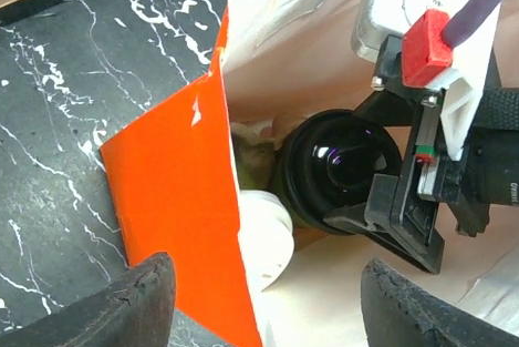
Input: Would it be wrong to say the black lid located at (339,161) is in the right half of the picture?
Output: no
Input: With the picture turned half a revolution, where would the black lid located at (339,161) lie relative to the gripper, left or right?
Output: left
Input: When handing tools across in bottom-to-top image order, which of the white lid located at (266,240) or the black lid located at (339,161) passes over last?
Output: the black lid
